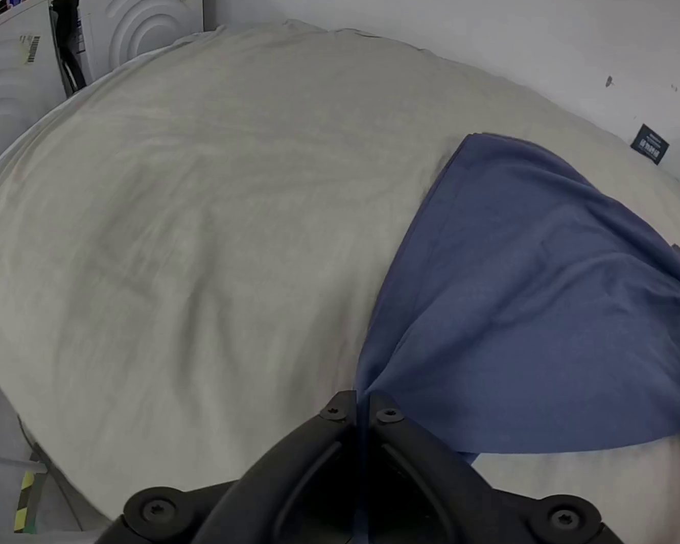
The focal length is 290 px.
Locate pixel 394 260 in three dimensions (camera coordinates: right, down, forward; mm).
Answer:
(38, -8, 202)

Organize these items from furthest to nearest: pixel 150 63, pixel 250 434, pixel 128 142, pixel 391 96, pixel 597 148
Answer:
pixel 150 63, pixel 597 148, pixel 391 96, pixel 128 142, pixel 250 434

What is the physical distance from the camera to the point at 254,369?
155mm

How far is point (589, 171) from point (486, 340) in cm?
44.0

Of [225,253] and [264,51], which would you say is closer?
[225,253]

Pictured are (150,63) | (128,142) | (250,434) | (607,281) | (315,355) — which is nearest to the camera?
(250,434)

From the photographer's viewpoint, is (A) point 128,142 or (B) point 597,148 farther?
(B) point 597,148

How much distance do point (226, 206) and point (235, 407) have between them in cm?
15.5

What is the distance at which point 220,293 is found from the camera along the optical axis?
180mm

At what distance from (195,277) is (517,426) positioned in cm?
22.6

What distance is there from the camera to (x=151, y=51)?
1.833 ft

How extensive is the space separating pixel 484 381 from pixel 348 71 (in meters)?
0.529

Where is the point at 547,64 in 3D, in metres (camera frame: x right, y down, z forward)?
(0.689, -0.717, 0.645)

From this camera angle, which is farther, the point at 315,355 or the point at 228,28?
the point at 228,28

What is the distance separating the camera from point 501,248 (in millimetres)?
210

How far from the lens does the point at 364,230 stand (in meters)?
0.221

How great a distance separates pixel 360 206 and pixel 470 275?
105 millimetres

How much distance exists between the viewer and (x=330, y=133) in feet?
0.985

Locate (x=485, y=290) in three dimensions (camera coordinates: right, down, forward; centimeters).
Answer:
(10.0, 1.3, 18.4)

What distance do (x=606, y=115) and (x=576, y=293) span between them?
1.081 m

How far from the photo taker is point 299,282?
0.624 feet

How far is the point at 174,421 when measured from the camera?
132 millimetres

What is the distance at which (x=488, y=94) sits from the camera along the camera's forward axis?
50.1 centimetres
